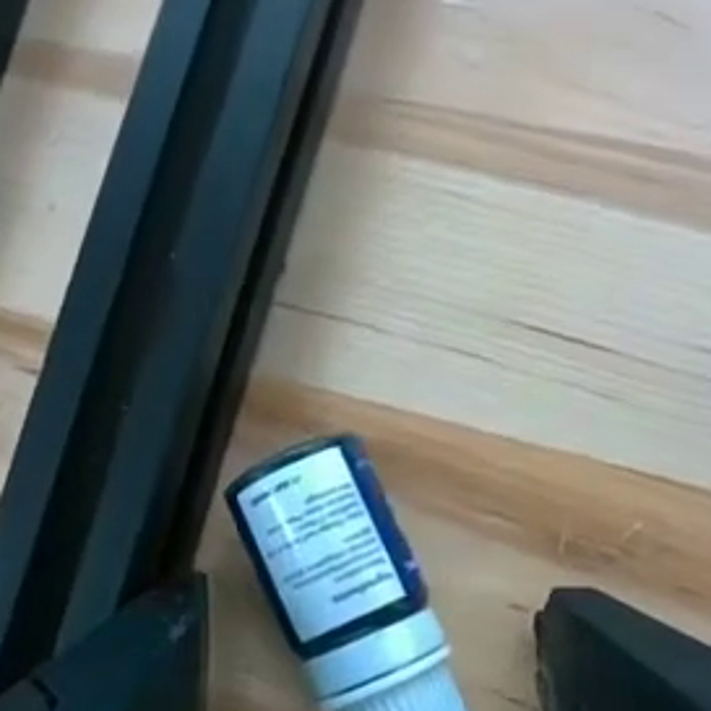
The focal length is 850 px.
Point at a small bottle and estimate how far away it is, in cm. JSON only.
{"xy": [342, 579], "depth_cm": 10.0}
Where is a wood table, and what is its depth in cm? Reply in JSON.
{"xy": [613, 303], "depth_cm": 11.2}
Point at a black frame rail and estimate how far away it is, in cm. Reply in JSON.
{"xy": [149, 332], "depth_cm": 11.0}
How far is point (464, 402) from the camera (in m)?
0.12
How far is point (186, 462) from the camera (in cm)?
11.1
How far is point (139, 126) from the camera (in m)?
0.11
